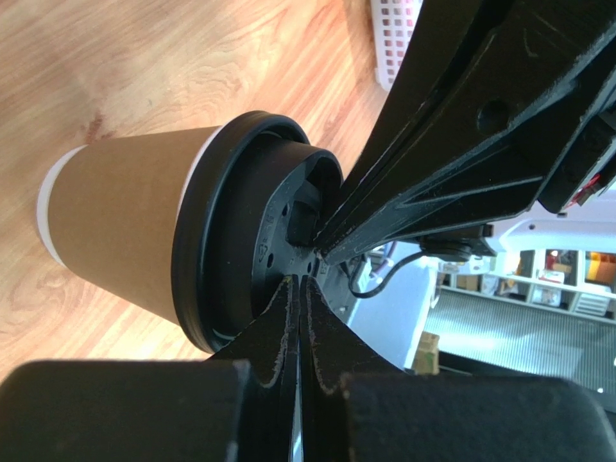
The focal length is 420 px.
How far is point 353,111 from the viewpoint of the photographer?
448 millimetres

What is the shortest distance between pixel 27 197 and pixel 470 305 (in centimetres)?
453.1

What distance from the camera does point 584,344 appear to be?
3950 mm

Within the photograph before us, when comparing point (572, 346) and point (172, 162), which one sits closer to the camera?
point (172, 162)

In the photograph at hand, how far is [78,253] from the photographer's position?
154mm

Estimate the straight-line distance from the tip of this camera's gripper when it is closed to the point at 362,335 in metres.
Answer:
0.45

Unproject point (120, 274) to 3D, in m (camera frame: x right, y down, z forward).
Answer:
(-0.064, 0.015, 0.140)

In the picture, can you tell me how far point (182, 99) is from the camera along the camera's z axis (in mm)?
230

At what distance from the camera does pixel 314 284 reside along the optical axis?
0.437 ft

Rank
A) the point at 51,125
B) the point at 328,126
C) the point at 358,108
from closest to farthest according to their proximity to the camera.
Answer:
the point at 51,125, the point at 328,126, the point at 358,108

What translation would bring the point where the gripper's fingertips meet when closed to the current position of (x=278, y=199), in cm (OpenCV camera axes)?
(-0.6, -3.0, -2.3)

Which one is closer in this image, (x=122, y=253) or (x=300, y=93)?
(x=122, y=253)

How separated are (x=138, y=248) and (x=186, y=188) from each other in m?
0.03

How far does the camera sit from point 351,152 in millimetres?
461

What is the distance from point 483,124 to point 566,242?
33.8 cm

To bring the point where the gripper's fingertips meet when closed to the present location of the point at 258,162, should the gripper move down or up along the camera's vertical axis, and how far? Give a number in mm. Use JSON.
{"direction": "up", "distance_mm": 42}

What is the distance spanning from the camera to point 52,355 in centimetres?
18.3

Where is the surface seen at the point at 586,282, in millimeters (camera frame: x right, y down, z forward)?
(2719, 506, 4072)

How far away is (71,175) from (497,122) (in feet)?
0.49

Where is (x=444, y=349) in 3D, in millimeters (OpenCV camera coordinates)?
(1367, 1192, 4190)

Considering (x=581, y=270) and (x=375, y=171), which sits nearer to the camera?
(x=375, y=171)

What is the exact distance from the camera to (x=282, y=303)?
0.11 metres

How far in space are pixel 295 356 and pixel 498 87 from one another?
0.08 meters

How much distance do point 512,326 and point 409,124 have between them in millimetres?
4562

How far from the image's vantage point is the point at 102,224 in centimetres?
14.0

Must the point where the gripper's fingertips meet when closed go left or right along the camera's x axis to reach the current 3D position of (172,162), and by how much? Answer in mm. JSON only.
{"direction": "left", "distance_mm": 39}

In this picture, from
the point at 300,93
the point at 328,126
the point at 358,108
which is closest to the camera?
the point at 300,93
